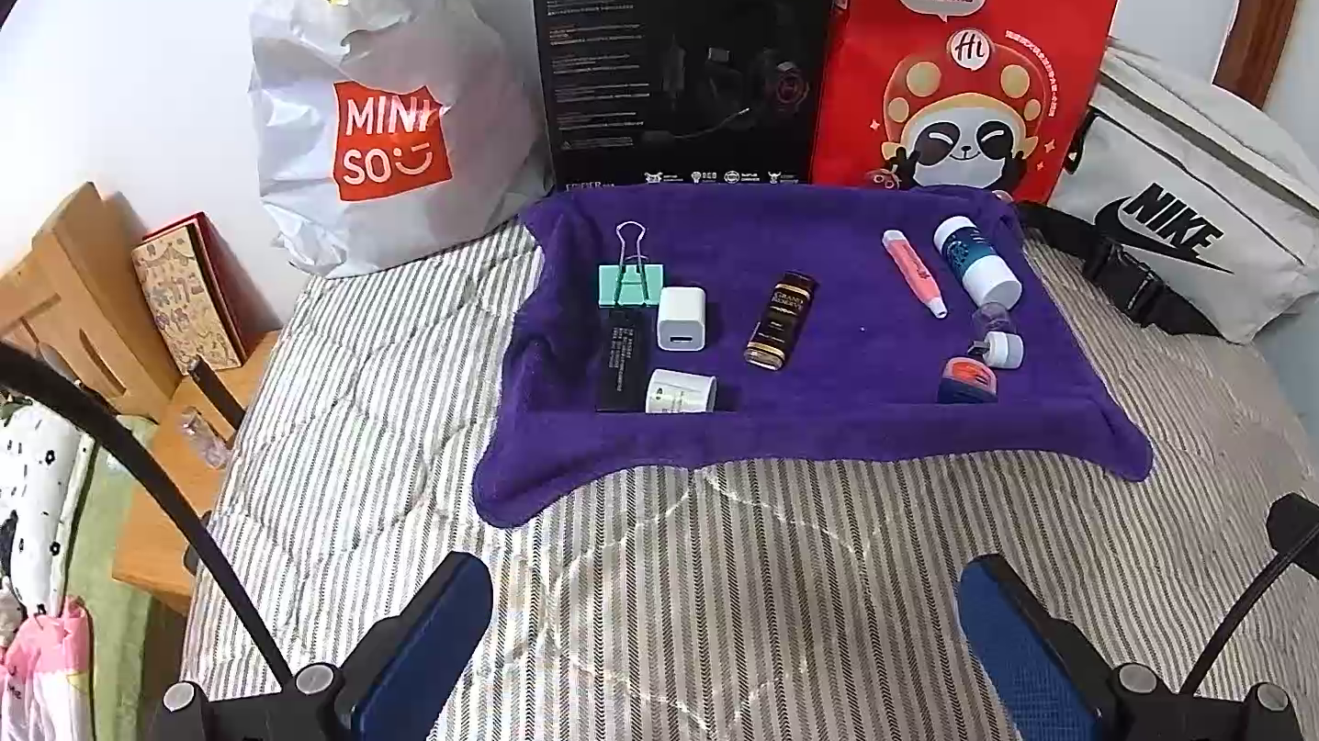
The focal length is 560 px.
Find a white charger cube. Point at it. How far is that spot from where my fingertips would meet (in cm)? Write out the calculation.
Where the fingertips would meet: pixel (724, 543), depth ~ 13.1 cm
White charger cube: pixel (682, 316), depth ~ 31.8 cm
Ahead = object depth - fingertip depth = 31.8 - 13.1 = 18.7 cm
Right of the fingertips ~ -2.4 cm
Down from the fingertips ~ -8.0 cm
Total distance = sqrt(ahead**2 + right**2 + down**2) = sqrt(18.7**2 + (-2.4)**2 + (-8.0)**2) = 20.5 cm
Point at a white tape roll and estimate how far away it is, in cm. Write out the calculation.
Pixel: (681, 392)
Opposite edges: (647, 391), (715, 391)
Size in the image = 715 - 647 = 68 px
True size ~ 3.4 cm
Depth = focal length * true size / size in the image = 560 * 3.4 / 68 = 28.0 cm
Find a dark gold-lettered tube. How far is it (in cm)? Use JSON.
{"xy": [779, 320], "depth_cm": 33.9}
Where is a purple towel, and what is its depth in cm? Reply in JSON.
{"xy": [828, 421], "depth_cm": 26.9}
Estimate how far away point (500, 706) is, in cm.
21.1
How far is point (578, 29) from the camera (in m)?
0.319
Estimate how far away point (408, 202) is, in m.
0.331
